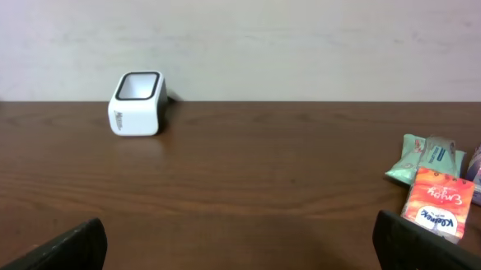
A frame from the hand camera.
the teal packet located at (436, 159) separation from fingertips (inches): 13.7
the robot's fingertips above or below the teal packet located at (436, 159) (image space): below
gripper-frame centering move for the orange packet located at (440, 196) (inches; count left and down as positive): (-8.9, 4.1)
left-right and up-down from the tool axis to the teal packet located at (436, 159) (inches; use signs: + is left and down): (-10.0, 3.4)
